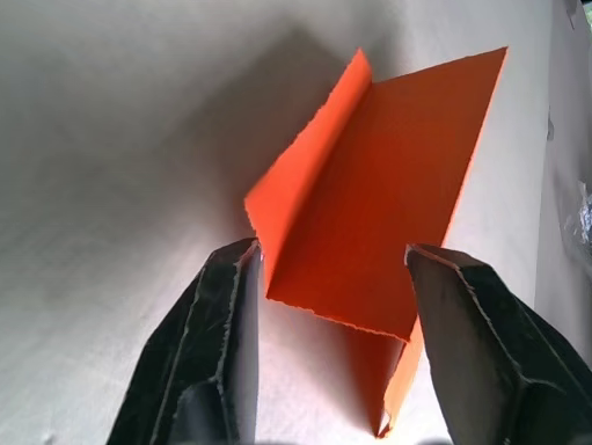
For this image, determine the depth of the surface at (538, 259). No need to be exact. 291 millimeters.
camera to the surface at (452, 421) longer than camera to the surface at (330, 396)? No.
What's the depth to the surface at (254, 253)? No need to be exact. 95 millimeters.
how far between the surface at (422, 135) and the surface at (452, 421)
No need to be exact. 100 millimeters.
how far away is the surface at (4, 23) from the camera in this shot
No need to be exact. 84 millimeters.
